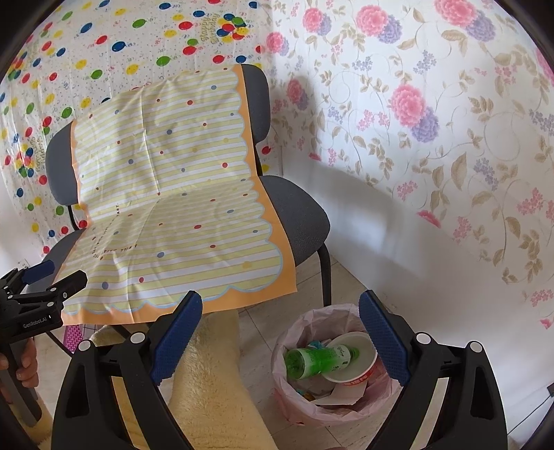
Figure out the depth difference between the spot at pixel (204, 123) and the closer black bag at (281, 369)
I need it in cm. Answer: I don't see a black bag.
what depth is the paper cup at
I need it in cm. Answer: 39.6 cm
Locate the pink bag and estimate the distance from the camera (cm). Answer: (304, 322), 44.2 cm
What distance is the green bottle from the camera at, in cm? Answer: 37.8 cm
